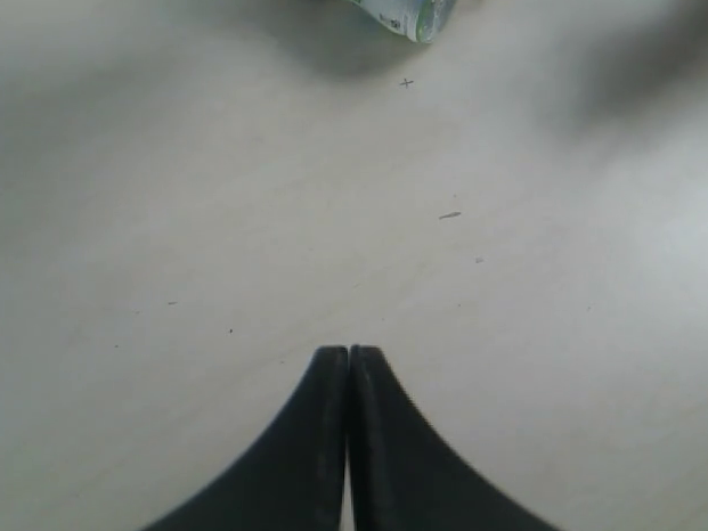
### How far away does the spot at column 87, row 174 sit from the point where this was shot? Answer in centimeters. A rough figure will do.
Around 33 centimeters

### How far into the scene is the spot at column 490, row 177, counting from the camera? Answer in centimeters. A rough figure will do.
Around 34 centimeters

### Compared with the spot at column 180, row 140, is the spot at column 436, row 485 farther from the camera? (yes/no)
No

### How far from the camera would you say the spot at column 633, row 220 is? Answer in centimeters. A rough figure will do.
Around 34 centimeters

